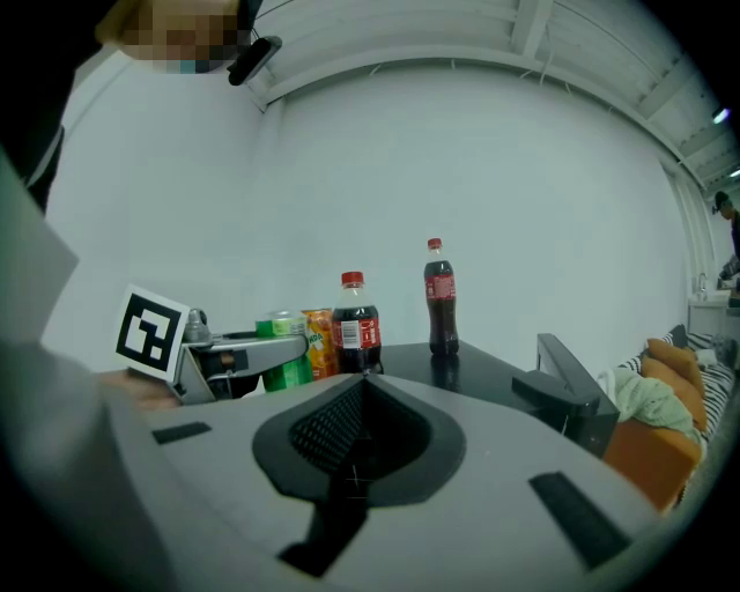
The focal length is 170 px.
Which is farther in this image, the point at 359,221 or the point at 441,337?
the point at 359,221

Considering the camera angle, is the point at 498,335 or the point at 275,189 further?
the point at 275,189

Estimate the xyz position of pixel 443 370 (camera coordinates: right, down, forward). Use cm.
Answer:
(11.8, 12.6, 25.0)

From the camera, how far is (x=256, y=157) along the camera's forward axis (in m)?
0.864

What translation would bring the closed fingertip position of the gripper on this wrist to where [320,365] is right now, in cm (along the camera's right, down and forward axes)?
(-6.5, 6.0, 13.9)

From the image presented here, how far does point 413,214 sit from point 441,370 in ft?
2.089

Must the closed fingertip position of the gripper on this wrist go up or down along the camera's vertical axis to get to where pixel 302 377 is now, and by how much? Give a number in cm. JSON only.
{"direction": "down", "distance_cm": 5.0}

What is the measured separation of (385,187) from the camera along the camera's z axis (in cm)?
72.2

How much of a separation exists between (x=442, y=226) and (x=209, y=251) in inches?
40.14

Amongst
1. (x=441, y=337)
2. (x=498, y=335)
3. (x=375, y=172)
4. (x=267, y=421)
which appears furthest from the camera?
(x=375, y=172)

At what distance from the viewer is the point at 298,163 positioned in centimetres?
81.7

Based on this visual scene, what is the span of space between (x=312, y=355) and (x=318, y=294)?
54.0cm

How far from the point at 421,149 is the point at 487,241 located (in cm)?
53.5

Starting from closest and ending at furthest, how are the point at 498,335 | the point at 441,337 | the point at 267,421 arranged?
the point at 267,421 < the point at 441,337 < the point at 498,335

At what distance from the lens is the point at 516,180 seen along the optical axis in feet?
1.941

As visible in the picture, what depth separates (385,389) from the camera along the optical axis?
8.6cm

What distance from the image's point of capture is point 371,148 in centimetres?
74.3

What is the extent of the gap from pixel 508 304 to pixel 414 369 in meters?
0.597

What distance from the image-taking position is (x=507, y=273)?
607 mm

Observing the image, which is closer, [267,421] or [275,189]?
[267,421]

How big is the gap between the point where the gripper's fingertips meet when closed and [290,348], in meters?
0.097

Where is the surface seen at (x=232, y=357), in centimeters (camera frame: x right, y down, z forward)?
(-12.3, 6.1, 12.9)

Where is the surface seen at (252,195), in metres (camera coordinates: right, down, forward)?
(-0.689, -0.562, 0.850)

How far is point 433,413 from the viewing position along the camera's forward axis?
0.201 ft

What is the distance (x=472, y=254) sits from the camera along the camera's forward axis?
0.641m

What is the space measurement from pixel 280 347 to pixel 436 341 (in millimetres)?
290

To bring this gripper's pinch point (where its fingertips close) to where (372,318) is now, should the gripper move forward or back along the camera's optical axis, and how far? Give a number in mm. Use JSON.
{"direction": "forward", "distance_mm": 103}
